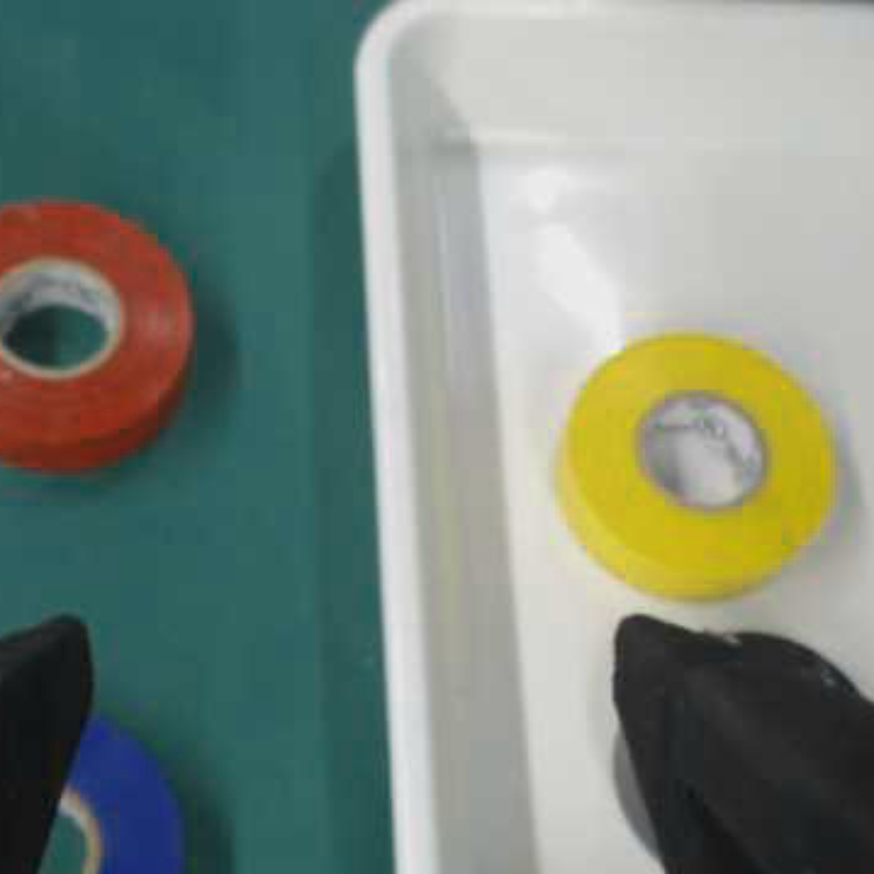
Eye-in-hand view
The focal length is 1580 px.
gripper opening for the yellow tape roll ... 72 millimeters
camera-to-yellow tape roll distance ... 431 millimeters
